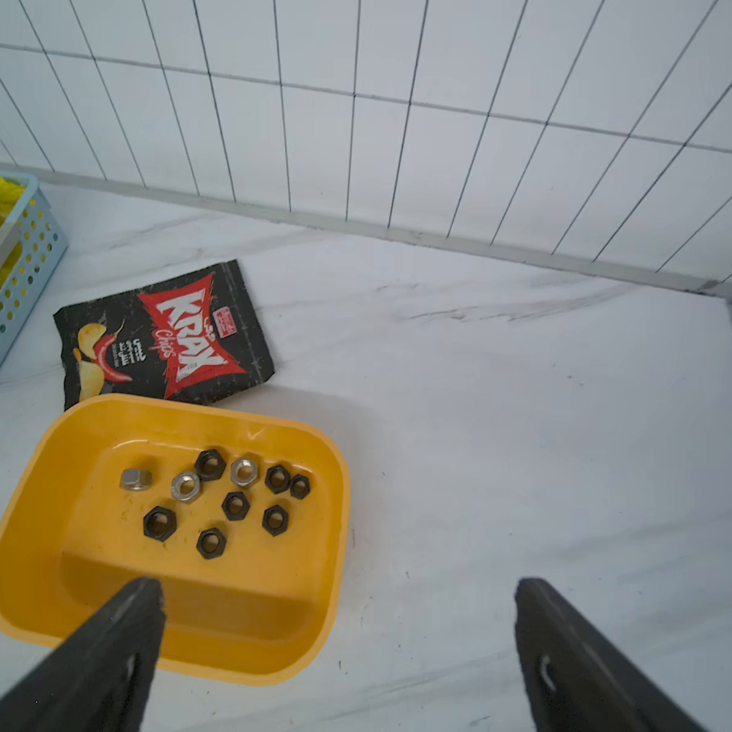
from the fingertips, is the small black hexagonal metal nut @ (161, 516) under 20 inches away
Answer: Yes.
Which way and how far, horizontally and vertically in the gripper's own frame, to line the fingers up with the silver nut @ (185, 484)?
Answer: The alignment correction needed for the silver nut @ (185, 484) in the gripper's own frame is 14.0 centimeters to the left and 16.4 centimeters down.
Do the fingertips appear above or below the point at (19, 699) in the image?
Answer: In the image, the fingertips are above the point at (19, 699).
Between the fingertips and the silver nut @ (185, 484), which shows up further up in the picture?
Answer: In the picture, the silver nut @ (185, 484) appears further up.
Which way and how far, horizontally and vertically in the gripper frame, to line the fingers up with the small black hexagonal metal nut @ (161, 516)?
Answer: The gripper should go 15.6 centimeters to the left and 17.8 centimeters down.
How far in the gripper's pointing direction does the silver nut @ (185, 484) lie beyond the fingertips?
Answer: The silver nut @ (185, 484): 22.1 centimeters.
